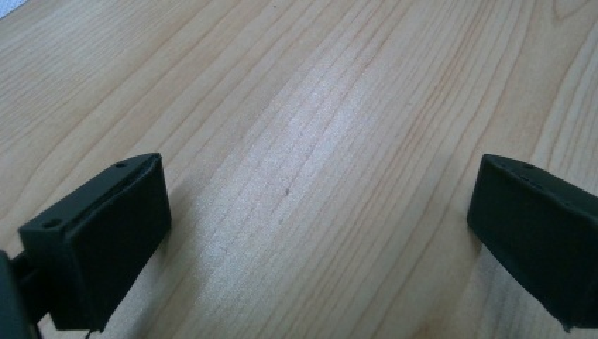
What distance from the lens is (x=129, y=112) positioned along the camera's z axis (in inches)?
4.37

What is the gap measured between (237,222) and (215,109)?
0.043m

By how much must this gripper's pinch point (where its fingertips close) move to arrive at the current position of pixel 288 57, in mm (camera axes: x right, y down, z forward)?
(-14, -47, 10)

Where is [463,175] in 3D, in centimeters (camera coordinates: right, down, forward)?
(5.6, 0.2, 10.4)

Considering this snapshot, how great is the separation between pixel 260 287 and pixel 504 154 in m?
0.094

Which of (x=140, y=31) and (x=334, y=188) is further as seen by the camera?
(x=140, y=31)

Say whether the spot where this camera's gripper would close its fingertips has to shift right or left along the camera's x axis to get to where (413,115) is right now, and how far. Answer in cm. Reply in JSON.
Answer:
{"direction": "right", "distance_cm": 3.2}

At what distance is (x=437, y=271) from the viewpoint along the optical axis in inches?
3.61

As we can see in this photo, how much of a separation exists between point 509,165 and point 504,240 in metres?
0.019

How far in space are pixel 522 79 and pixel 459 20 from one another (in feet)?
0.121

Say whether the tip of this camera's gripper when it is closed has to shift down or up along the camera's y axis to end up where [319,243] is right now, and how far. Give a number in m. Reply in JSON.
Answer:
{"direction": "down", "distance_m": 0.021}

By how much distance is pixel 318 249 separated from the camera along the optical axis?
0.094m

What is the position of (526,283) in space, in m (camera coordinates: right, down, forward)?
(0.052, 0.026, 0.070)

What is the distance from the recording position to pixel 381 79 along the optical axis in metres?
0.118

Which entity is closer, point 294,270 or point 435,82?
point 294,270

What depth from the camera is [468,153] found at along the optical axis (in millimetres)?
107

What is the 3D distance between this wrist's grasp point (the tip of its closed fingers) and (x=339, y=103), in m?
0.027

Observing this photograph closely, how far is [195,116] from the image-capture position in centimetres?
11.1

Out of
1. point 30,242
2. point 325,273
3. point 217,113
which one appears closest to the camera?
point 30,242

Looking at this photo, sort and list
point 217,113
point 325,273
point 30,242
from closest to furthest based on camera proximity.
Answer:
point 30,242 → point 325,273 → point 217,113

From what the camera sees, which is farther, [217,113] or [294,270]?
[217,113]

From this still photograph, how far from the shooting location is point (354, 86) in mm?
117

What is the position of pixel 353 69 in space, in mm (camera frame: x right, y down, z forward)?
(21, -39, 120)

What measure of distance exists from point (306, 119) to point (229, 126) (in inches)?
1.10

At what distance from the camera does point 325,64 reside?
121mm

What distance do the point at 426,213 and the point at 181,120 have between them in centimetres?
9.0

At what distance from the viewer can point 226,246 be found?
3.68 inches
